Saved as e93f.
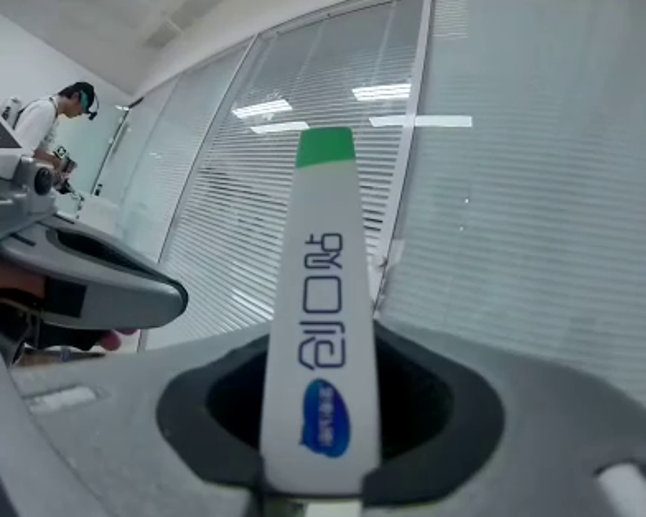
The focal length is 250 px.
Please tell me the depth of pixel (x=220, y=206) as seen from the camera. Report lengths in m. around 1.034 meters
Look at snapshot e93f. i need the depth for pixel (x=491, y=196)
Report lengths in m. around 0.504 meters
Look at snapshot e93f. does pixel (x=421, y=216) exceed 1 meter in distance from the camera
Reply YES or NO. NO
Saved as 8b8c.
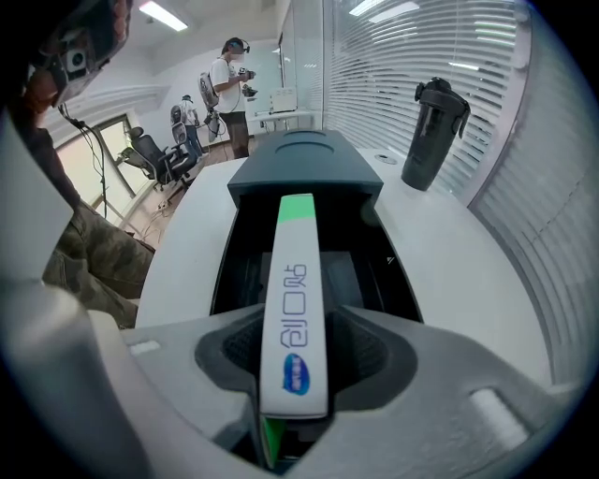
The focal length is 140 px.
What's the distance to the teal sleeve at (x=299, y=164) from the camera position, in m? around 0.149 meters
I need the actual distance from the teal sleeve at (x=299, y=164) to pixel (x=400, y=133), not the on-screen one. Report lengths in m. around 0.483 meters
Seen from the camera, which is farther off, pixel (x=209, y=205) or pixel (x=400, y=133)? pixel (x=400, y=133)
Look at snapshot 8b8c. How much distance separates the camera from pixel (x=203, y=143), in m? around 3.341 meters
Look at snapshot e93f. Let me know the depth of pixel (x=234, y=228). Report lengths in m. around 0.953 meters
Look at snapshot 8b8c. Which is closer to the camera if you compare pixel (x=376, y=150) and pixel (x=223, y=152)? pixel (x=376, y=150)
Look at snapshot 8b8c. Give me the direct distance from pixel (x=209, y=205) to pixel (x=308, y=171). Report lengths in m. around 0.190 meters
